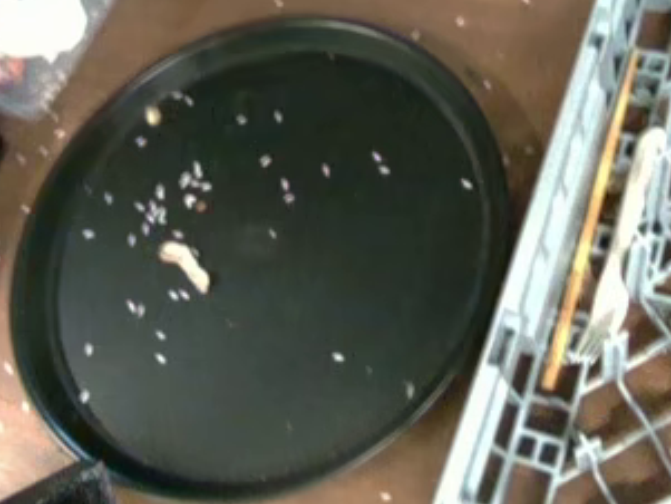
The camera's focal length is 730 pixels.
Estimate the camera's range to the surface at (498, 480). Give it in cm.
Somewhere near 40.7cm.
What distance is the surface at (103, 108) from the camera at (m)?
That's 0.611m.
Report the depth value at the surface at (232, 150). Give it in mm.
I'd say 571mm.
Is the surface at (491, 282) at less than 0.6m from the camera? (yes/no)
Yes
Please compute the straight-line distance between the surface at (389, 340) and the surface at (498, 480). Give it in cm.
approx 11.3cm
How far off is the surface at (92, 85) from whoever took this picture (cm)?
Estimated at 65.3cm.
